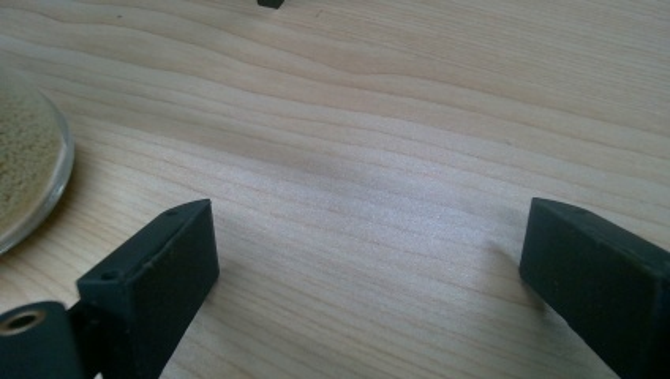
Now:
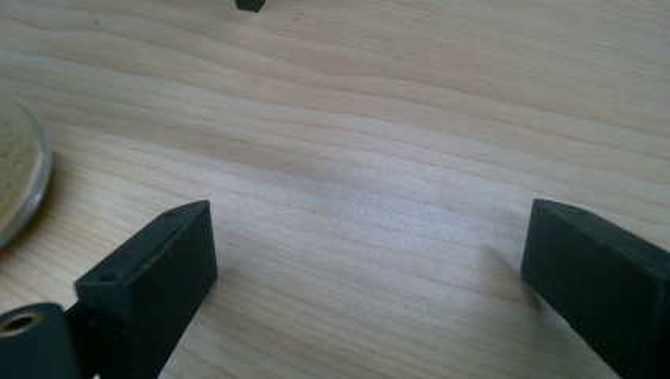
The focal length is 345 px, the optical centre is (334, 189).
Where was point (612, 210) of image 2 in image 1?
[640, 219]
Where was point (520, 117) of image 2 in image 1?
[545, 120]
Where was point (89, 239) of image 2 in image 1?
[109, 232]
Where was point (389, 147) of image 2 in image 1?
[409, 148]
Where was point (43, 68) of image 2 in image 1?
[67, 62]
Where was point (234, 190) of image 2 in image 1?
[253, 187]
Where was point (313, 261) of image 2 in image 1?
[331, 261]
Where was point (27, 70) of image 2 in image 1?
[52, 63]
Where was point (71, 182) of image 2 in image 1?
[93, 175]
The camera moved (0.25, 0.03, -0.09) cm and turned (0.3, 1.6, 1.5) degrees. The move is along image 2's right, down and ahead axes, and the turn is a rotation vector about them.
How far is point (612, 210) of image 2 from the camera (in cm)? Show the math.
Same point in image 1: (640, 219)
Lens distortion: small
Without the rotation = (640, 219) rotated by (-0.3, -1.6, -1.5) degrees = (624, 212)
Shift in x = 624 - 612 = 12 px
Pixels from centre = 624 - 334 = 290 px
Depth = (focal length * move right - pixels from centre * move ahead) / shift = (345 * 0.25 - 290 * (-0.09)) / 12 = (86.25 - (-26.1)) / 12 = 112.35 / 12 = 9.4 cm
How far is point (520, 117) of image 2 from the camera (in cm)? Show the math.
Same point in image 1: (545, 120)
Lens distortion: small
Without the rotation = (545, 120) rotated by (-0.3, -1.6, -1.5) degrees = (530, 118)
Shift in x = 530 - 520 = 10 px
Pixels from centre = 530 - 334 = 196 px
Depth = (focal length * move right - pixels from centre * move ahead) / shift = (345 * 0.25 - 196 * (-0.09)) / 10 = (86.25 - (-17.64)) / 10 = 103.89 / 10 = 10.4 cm
